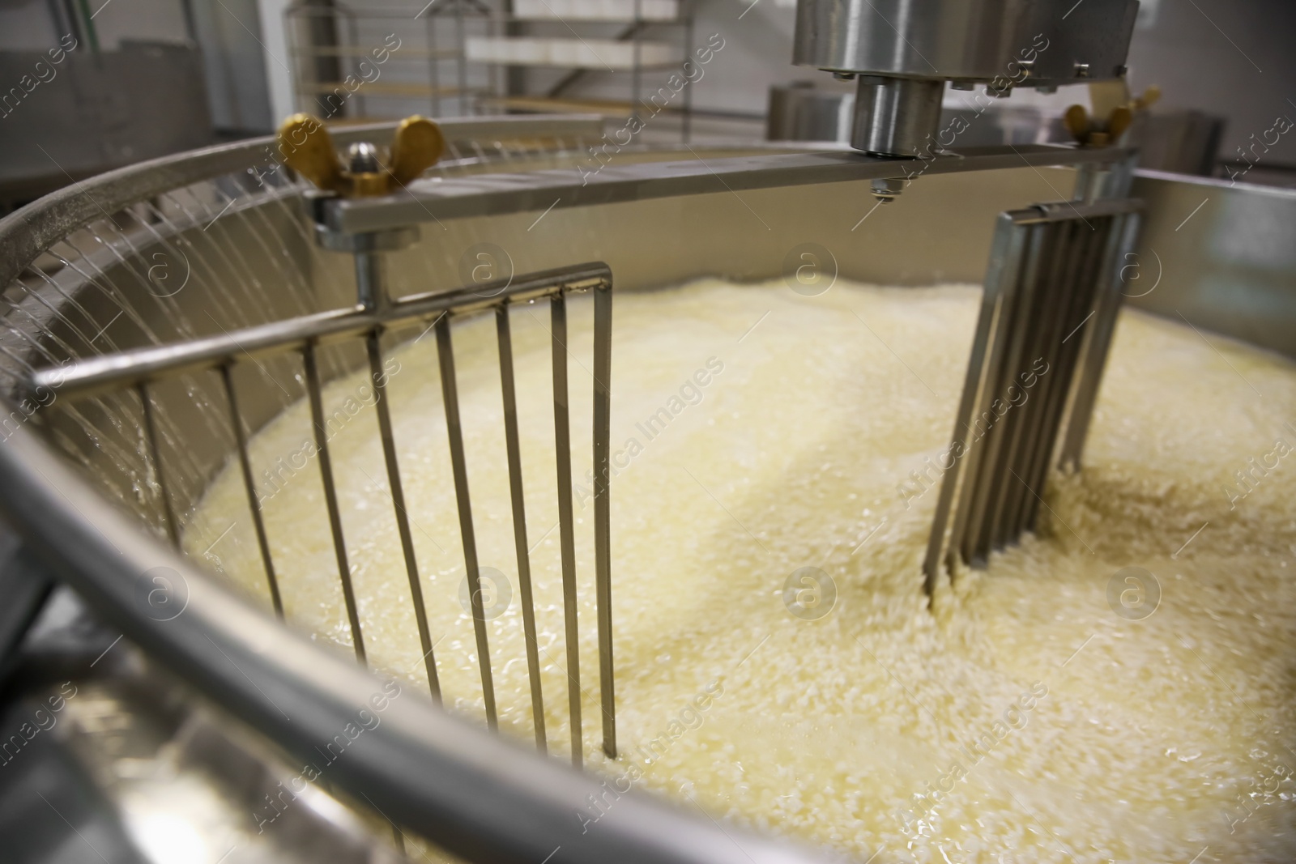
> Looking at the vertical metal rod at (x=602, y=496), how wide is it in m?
0.010 m
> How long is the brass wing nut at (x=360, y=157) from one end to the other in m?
0.077 m
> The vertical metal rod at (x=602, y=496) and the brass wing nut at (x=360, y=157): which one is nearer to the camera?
The brass wing nut
